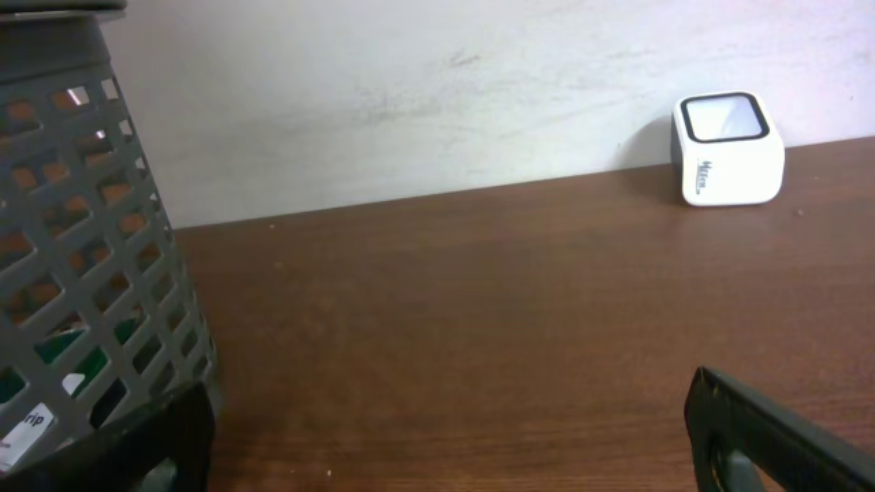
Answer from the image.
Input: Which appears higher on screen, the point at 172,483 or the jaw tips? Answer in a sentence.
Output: The jaw tips are higher in the photo.
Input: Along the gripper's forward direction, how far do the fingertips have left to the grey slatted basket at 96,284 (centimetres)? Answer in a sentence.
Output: Looking down the gripper's axis, the fingertips are behind the grey slatted basket at 96,284 by 11.9cm.
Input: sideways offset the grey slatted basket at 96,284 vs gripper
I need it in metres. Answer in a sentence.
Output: The off-center distance of the grey slatted basket at 96,284 from the gripper centerline is 0.172m to the left.
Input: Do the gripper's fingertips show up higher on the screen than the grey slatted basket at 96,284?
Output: No.
